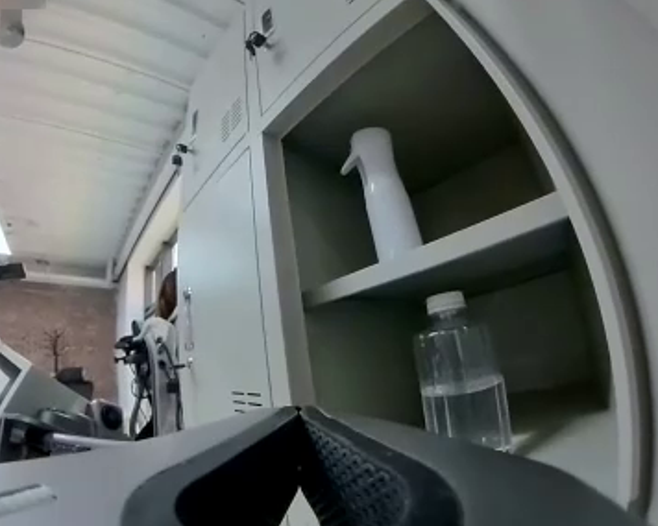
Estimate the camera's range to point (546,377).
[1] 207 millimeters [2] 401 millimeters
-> 2
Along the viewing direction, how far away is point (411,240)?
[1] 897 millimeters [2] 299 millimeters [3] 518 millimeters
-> 2
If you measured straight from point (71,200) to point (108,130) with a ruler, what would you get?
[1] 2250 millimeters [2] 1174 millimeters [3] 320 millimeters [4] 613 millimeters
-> 2
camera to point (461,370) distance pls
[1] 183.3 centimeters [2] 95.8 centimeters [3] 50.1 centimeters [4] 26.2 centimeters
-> 4
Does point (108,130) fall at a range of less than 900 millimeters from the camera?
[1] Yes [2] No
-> 2
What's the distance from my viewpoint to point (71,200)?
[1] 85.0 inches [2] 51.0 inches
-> 1
